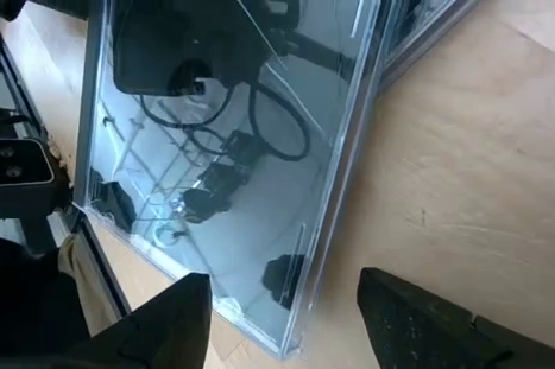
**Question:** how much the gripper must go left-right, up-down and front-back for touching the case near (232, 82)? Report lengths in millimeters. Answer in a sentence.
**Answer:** Your fingertips get to the case near (232, 82) if you move the hand 17 mm to the left, 52 mm up and 43 mm forward.

